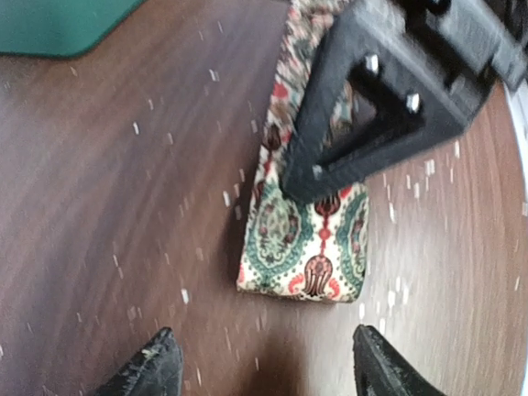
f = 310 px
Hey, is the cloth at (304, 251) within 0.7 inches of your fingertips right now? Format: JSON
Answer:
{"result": false}
